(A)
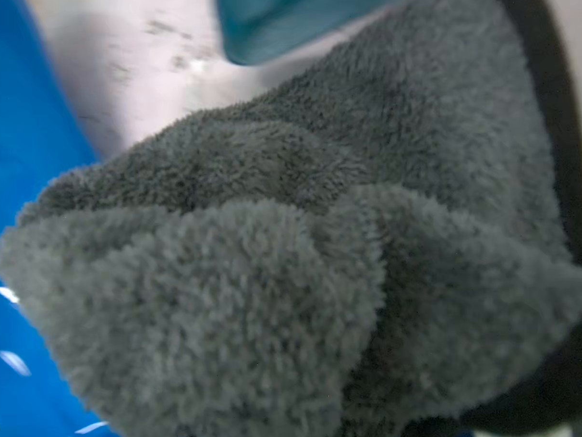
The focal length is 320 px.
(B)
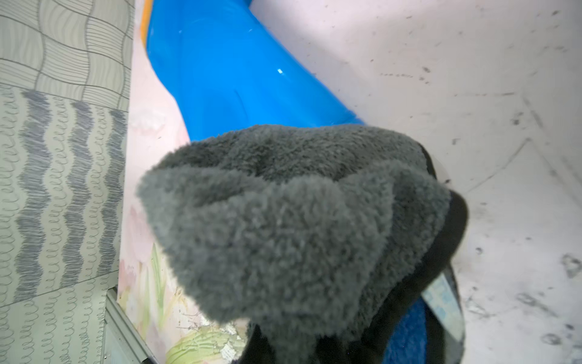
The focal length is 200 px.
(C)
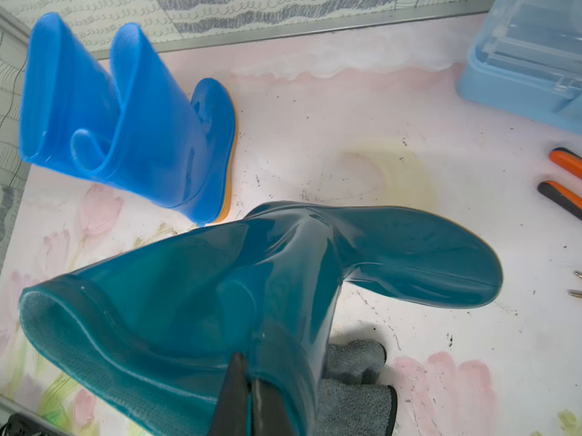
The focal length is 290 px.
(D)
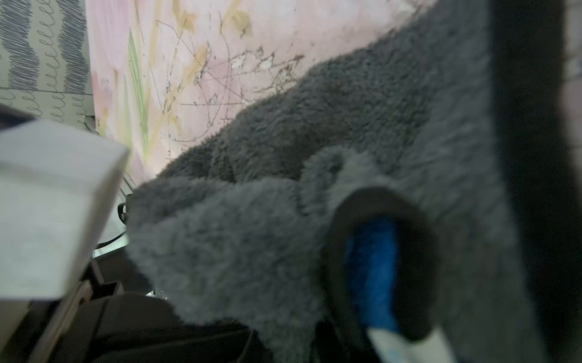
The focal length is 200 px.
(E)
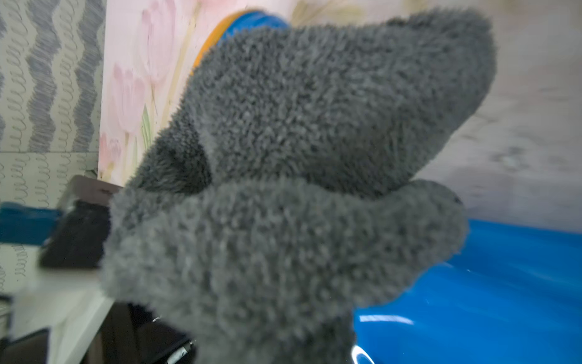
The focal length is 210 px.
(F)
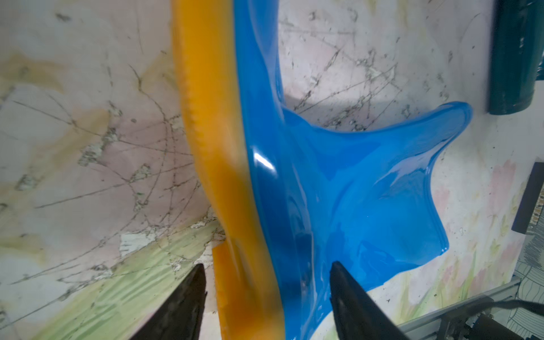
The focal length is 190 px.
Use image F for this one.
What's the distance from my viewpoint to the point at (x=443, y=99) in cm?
About 22.3 cm
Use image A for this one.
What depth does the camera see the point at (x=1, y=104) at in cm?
About 9.8 cm
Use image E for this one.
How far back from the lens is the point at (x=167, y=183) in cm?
About 6.3 cm
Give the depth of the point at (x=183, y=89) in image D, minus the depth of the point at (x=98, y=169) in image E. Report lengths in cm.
-23.2 cm
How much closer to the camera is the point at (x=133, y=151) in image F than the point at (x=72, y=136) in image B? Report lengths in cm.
27.5 cm
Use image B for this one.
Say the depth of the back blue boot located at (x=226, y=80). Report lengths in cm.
About 19.7 cm
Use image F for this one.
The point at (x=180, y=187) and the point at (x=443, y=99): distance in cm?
About 29.4 cm
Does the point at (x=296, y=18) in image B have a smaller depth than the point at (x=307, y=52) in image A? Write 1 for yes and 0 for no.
0
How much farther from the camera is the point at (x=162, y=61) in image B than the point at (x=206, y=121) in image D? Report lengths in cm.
6.3 cm
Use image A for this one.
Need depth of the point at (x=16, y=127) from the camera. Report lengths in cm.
About 10.1 cm
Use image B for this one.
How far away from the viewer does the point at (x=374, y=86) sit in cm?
About 16.0 cm
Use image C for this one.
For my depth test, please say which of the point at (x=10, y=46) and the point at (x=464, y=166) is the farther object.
The point at (x=10, y=46)
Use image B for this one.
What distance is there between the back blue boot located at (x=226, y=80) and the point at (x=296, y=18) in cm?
About 8.6 cm
